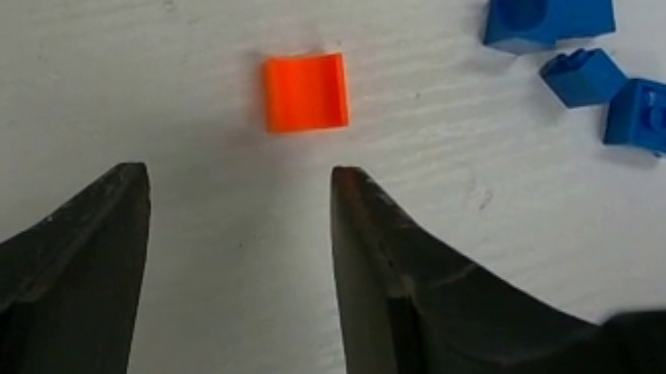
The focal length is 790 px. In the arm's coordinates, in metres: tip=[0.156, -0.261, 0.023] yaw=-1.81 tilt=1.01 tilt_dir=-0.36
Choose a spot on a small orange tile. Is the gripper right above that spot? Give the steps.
Small orange tile: at (304, 85)
Where the gripper would land: (237, 183)
Error right in the image ≈ 0.015 m
Error up in the image ≈ 0.020 m
Image right, in the arm's axes = (cos(yaw), sin(yaw)) = (cos(-1.81), sin(-1.81)) = (-0.237, -0.972)
Image up, in the arm's axes = (-sin(yaw), cos(yaw)) = (0.972, -0.237)
Move = error right × image right + error up × image up = 0.015 × (-0.237, -0.972) + 0.020 × (0.972, -0.237) = (0.016, -0.019) m
Target = tip + move = (0.156, -0.261) + (0.016, -0.019) = (0.172, -0.280) m
Distance to move = √(0.016² + (-0.019)²) = 0.025 m
Lined up (within 0.02 m)? 0.025 ≥ 0.02, so no
